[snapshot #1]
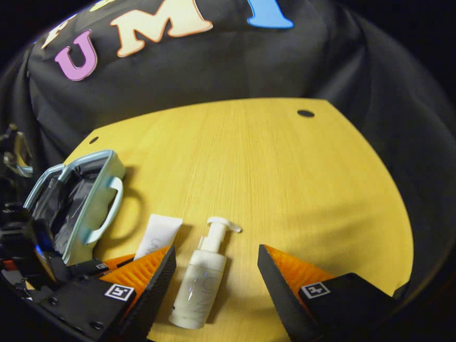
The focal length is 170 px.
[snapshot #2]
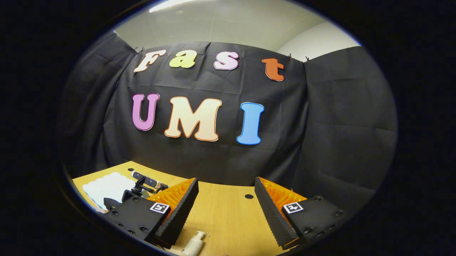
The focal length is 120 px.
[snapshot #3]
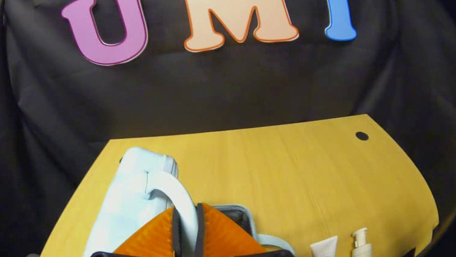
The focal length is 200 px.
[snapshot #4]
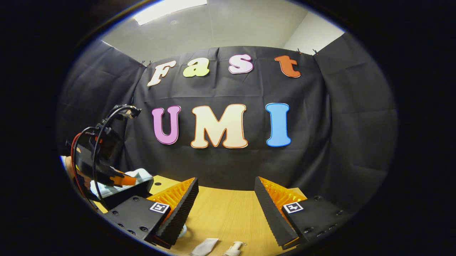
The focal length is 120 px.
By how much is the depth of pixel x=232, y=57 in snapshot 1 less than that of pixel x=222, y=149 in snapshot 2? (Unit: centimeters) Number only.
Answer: 27.7
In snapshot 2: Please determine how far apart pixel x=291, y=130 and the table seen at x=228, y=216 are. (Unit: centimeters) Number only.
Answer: 74.0
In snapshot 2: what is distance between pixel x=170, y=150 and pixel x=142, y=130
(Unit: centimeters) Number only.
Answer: 29.6
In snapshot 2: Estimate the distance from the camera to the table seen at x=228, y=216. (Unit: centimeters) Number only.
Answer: 38.2
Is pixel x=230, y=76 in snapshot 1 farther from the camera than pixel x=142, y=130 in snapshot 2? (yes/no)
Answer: no
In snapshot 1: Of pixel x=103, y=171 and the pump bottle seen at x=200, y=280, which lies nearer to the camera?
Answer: pump bottle seen at x=200, y=280
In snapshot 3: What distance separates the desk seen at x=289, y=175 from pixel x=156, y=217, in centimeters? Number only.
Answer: 47.4
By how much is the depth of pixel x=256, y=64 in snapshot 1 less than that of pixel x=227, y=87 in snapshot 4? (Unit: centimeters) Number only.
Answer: 28.7
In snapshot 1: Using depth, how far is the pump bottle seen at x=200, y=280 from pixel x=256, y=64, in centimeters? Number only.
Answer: 67.4
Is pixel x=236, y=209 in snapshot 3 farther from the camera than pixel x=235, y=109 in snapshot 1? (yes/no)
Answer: no
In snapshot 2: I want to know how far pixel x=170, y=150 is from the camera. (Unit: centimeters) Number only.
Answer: 71.8
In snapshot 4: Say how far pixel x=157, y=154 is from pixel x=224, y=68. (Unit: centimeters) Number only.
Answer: 96.3
